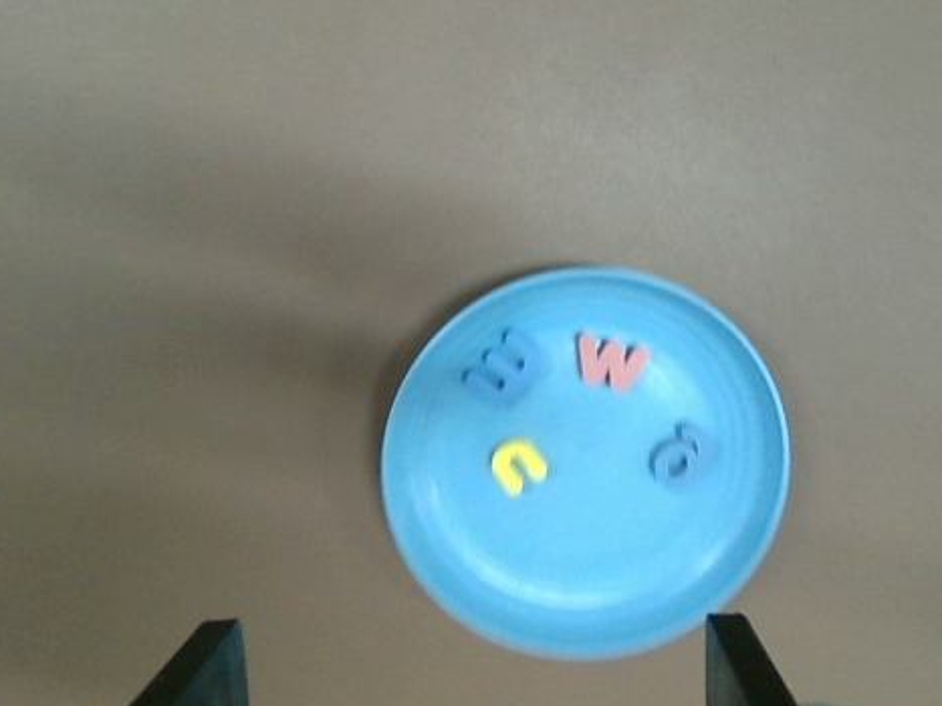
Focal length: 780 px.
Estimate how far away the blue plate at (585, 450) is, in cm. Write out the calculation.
Physical span ~ 19.5 cm
Edge pixels: (382, 462), (789, 462)
Span in pixels = 789 - 382 = 407 px
Depth = focal length * physical span / span in pixels = 780 * 19.5 / 407 = 37.4 cm
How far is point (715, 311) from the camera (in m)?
0.362
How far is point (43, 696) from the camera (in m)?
0.414
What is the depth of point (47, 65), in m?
0.350
